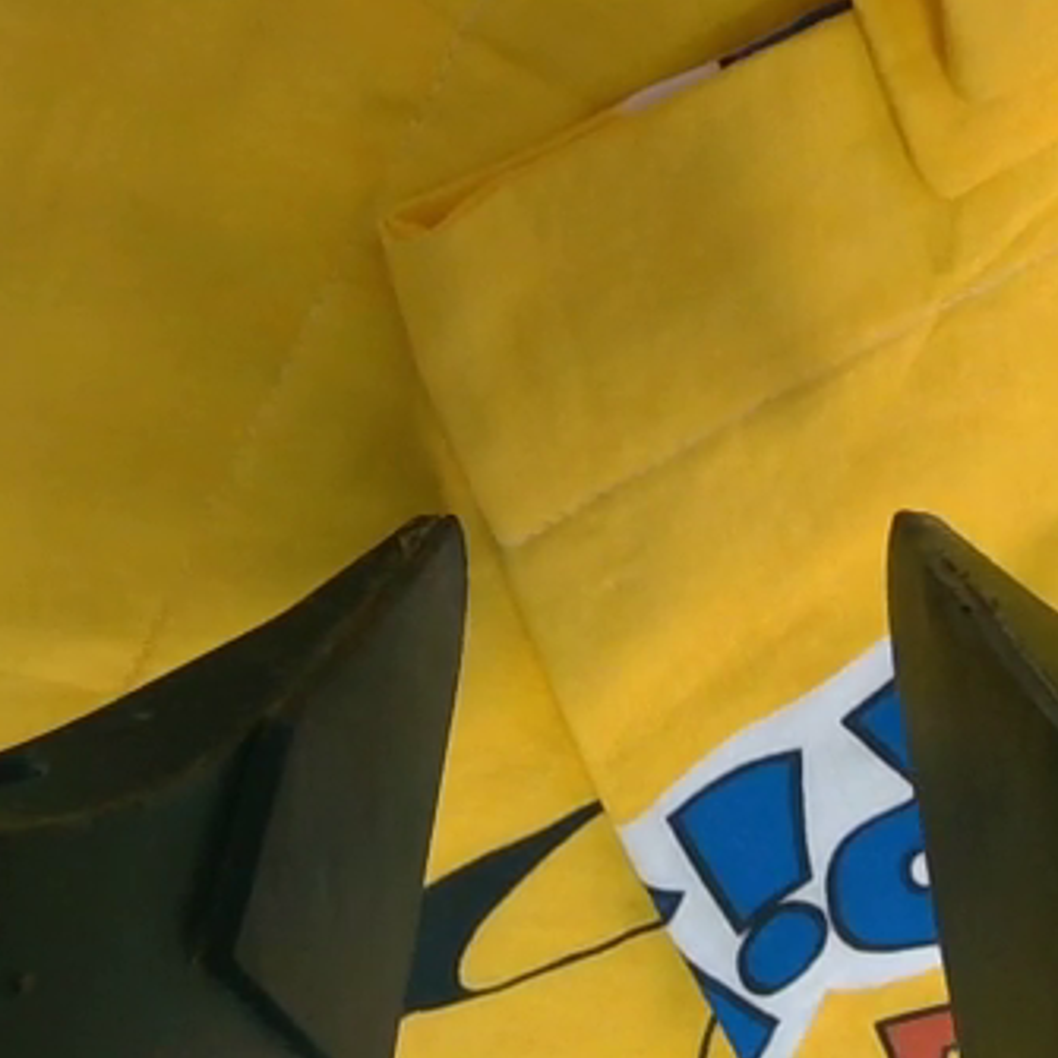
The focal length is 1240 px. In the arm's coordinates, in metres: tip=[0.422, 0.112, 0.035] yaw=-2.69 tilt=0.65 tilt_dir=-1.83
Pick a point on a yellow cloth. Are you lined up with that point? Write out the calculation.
Yellow cloth: pixel (680, 311)
Going straight down, the gripper lands at: (622, 498)
Offset right in the image: about 0.008 m
Offset up in the image: about 0.025 m
Image right, in the arm's axes = (cos(yaw), sin(yaw)) = (cos(-2.69), sin(-2.69)) = (-0.900, -0.436)
Image up, in the arm's axes = (-sin(yaw), cos(yaw)) = (0.436, -0.900)
Move = offset right * image right + offset up * image up = 0.008 * (-0.900, -0.436) + 0.025 * (0.436, -0.900) = (0.004, -0.026) m
Target = tip + move = (0.422, 0.112) + (0.004, -0.026) = (0.426, 0.086) m
Length of the move = sqrt(0.004^2 + (-0.026)^2) = 0.026 m
Lined up (within 0.02 m)? 0.026 >= 0.02, so no
